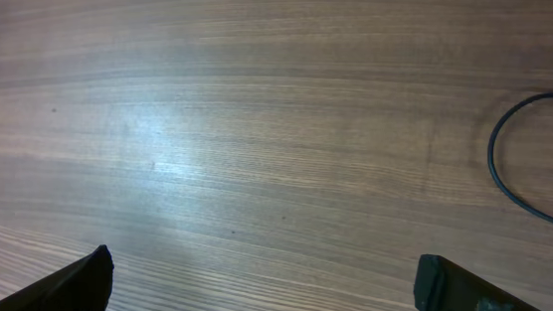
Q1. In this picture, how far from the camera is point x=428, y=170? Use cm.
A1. 39 cm

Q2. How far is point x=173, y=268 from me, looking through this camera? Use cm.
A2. 44 cm

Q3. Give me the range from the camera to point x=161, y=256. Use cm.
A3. 45 cm

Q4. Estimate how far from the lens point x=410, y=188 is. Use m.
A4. 0.39 m

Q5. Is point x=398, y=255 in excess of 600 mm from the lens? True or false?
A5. False

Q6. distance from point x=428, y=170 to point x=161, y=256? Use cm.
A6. 37 cm

